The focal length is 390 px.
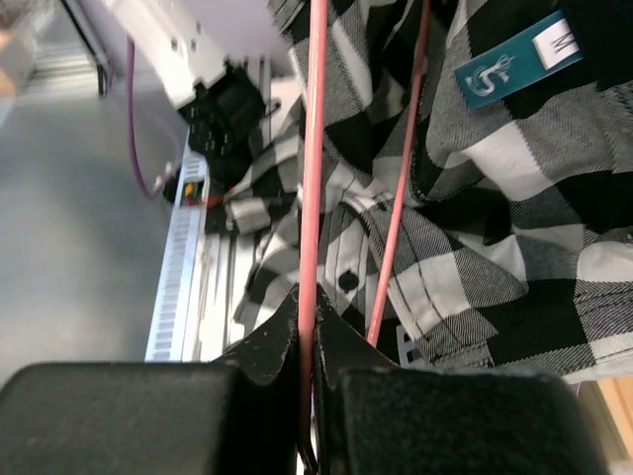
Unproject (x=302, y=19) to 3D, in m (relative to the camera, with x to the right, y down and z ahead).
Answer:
(-0.006, -0.088, 0.154)

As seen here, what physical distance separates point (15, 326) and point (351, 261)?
16.20 inches

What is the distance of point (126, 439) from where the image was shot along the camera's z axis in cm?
3.0

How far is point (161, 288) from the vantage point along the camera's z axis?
0.438 meters

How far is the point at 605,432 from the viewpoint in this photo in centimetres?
29.0

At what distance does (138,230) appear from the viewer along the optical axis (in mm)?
493

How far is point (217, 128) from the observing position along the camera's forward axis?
16.10 inches

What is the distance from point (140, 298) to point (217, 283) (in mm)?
87

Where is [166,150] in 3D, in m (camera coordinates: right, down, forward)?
(-0.225, -0.135, 0.579)

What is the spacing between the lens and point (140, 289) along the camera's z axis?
1.444 feet

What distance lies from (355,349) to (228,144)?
379 mm

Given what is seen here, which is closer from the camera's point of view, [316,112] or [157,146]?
[316,112]

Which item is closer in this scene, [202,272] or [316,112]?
[316,112]

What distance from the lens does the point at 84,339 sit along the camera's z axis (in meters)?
0.408

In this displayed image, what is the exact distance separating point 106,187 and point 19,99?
34.3 cm

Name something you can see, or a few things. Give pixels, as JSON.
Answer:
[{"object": "hanger", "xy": [314, 148]}]

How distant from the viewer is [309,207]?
0.097m

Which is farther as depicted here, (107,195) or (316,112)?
(107,195)
